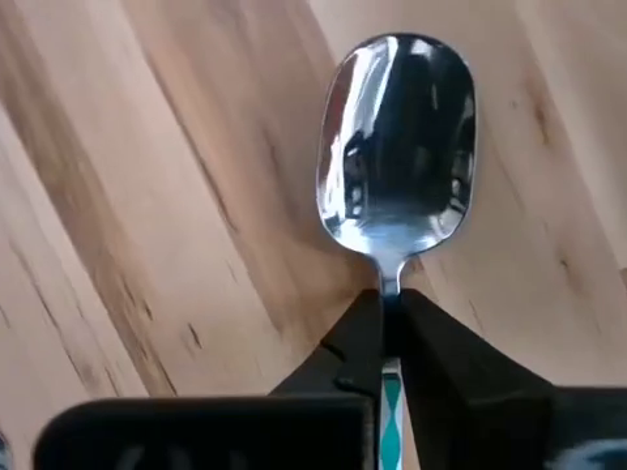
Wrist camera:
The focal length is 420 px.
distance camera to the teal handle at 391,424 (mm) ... 106
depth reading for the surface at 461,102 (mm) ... 89
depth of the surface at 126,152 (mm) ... 114
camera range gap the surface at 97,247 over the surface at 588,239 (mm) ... 26
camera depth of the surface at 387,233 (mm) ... 95
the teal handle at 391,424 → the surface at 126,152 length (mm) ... 98
